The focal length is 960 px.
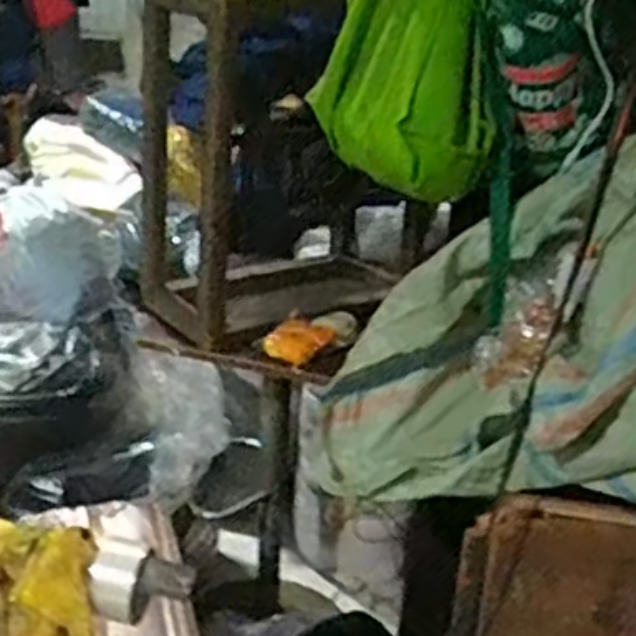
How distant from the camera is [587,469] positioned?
3.711 feet

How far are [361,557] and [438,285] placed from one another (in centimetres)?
111.1

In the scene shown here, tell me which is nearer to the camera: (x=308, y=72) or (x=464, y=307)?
(x=464, y=307)

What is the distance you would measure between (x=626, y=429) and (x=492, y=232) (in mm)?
296

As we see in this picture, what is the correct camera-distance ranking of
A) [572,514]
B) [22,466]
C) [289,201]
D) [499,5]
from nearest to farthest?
[499,5]
[572,514]
[22,466]
[289,201]

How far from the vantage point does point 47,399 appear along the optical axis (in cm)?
162.3

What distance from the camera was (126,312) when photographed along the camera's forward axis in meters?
1.92

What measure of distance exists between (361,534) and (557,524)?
38.05 inches

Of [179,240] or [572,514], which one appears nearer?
[572,514]

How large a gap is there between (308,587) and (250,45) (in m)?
1.26

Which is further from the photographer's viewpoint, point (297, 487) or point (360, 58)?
point (297, 487)

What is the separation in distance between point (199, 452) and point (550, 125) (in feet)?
3.28

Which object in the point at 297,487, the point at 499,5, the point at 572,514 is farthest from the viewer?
the point at 297,487

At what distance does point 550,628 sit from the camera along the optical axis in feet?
4.25

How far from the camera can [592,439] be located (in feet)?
3.57

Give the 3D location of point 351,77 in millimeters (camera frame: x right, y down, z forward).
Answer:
(43, -310, 1250)

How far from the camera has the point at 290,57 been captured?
1.66 m

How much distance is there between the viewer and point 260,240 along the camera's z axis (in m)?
2.04

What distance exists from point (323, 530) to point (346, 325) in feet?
2.67

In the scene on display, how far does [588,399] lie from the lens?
3.458 feet

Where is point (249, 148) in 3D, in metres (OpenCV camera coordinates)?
(-0.133, -0.327, 1.853)

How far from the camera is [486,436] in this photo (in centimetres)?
119.9

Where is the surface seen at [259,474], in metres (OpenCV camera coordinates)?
(-0.132, 0.350, 2.129)
